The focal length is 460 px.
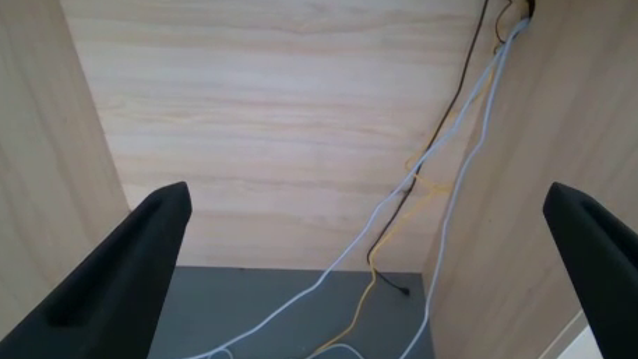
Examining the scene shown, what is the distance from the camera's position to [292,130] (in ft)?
3.05

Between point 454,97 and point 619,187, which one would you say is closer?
point 619,187

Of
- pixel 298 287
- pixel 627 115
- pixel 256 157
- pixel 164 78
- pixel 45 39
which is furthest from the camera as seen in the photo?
pixel 298 287

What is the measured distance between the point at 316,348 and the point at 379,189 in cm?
39.2

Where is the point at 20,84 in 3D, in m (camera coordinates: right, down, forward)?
(-0.412, -0.129, 0.685)

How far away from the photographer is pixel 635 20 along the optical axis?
511 mm

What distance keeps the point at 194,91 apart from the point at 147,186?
0.926 ft

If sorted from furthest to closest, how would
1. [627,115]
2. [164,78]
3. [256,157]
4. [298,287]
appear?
[298,287], [256,157], [164,78], [627,115]

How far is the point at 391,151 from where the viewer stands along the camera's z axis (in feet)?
3.14

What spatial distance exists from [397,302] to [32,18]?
0.91 m

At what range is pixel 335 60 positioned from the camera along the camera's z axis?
32.86 inches

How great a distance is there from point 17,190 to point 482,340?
77.8 cm

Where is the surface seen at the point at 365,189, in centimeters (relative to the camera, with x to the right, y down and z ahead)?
(10.2, 2.5, 102.3)

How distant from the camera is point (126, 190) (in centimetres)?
103.5

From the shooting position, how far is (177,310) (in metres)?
1.12

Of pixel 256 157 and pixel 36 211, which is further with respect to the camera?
pixel 256 157

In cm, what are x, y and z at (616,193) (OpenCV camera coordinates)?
(33.1, 1.6, 51.3)

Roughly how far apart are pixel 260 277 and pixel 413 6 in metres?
0.73

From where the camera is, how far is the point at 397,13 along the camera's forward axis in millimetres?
780

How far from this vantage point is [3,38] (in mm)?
653

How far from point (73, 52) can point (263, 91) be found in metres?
0.32

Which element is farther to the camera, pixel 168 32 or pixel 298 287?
pixel 298 287

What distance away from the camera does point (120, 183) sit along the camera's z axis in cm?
101.4
